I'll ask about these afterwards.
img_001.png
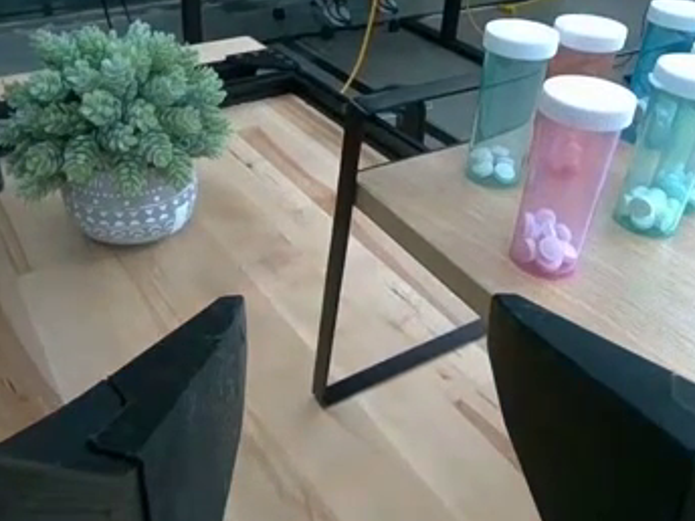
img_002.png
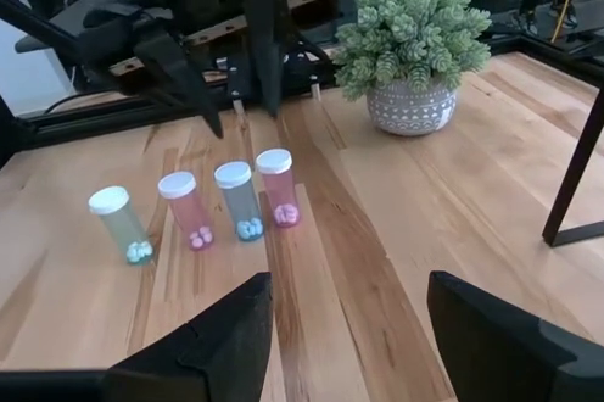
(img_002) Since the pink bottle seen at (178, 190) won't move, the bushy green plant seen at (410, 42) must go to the left in the image to meet it.
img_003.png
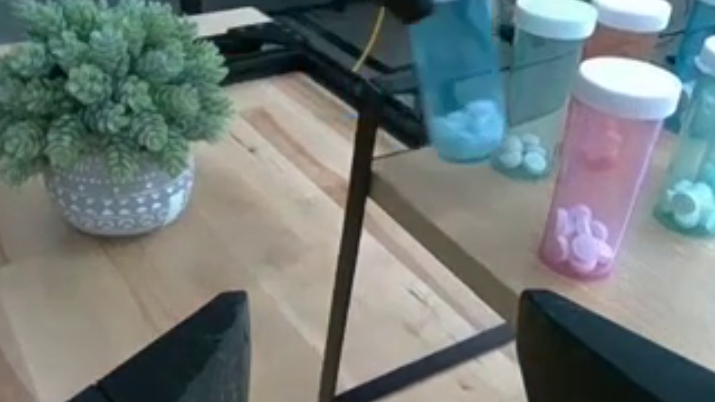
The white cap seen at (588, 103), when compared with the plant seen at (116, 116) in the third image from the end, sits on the right.
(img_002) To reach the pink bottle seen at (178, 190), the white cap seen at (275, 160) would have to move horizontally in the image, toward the left.
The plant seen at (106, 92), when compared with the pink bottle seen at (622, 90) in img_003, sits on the left.
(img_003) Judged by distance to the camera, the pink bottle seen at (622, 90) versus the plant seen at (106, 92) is closer.
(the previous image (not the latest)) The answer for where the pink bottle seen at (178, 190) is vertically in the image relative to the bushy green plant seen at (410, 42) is down.
